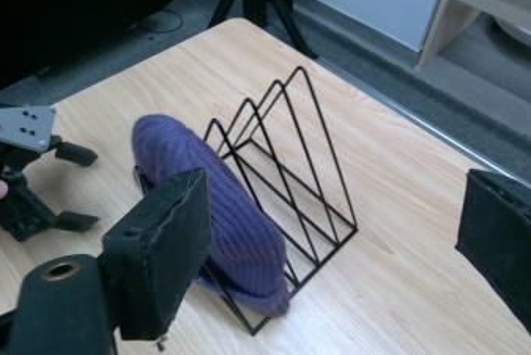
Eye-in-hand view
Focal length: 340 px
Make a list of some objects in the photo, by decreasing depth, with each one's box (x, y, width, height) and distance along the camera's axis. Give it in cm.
black wire rack: [205, 66, 153, 268]; 46.4 cm
purple knit beanie: [132, 115, 158, 202]; 25.9 cm

